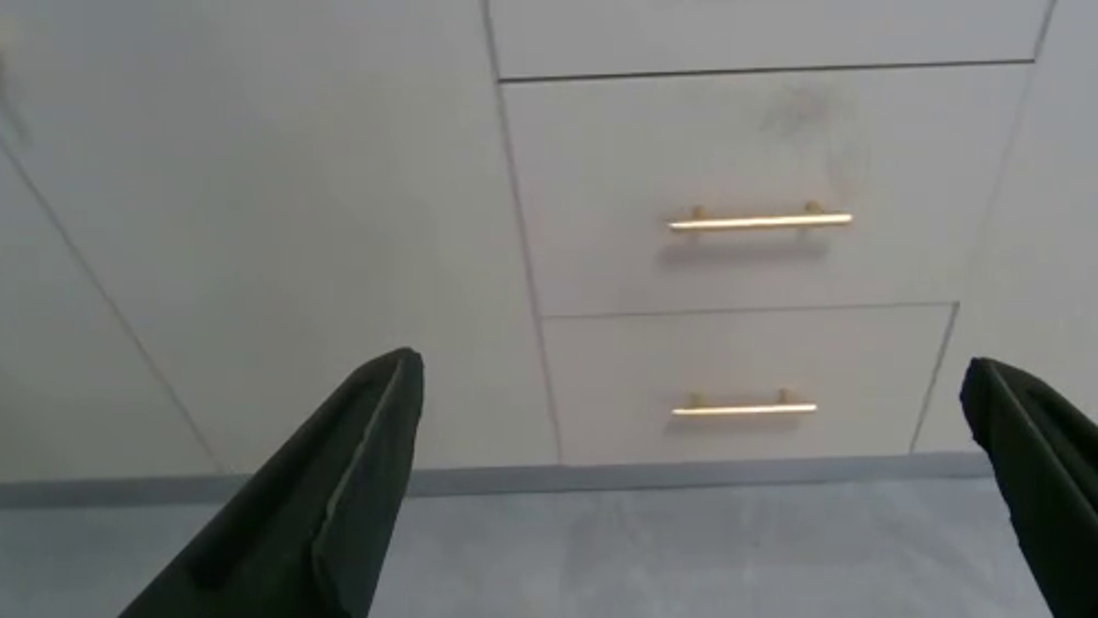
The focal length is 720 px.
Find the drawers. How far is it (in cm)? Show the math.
Location: (759, 163)
Edges: (522, 200), (990, 182)
Span in pixels = sqrt((990 - 522)^2 + (200 - 182)^2) = 468 px
Physical span: about 38.6 cm
Distance from the camera = focal length * physical span / span in pixels = 720 * 38.6 / 468 = 59.4 cm
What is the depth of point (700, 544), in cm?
82.8
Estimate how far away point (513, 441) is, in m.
0.782
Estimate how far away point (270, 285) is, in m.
0.643
